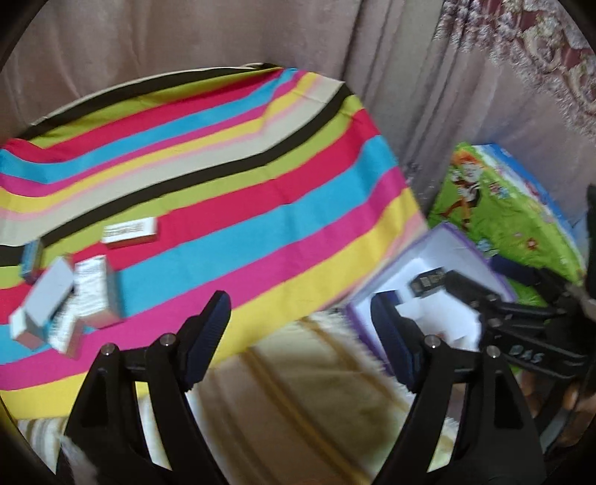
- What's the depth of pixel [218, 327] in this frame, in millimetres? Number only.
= 96
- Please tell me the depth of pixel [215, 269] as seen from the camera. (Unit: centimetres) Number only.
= 24.7
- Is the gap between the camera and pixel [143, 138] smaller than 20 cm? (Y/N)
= N.
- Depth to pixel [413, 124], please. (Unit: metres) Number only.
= 0.859
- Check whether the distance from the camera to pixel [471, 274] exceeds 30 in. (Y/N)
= N.
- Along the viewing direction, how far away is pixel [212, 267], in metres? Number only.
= 0.247
